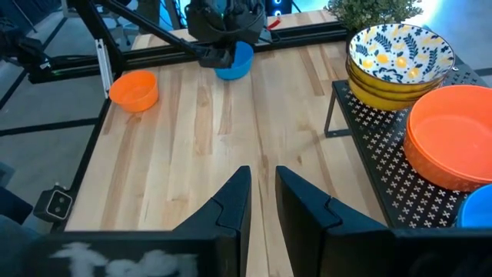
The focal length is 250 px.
Gripper-frame vertical error to the cream patterned mini bowl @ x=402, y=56? Tell me briefly.
Nudge it 40 mm up.
How far forward of the tool tip is the cream patterned mini bowl, along the tool axis? Tell me briefly.
It's 277 mm.
How far to the side of the end effector does the cream patterned mini bowl lie? Tell me briefly.
214 mm to the right, roughly.
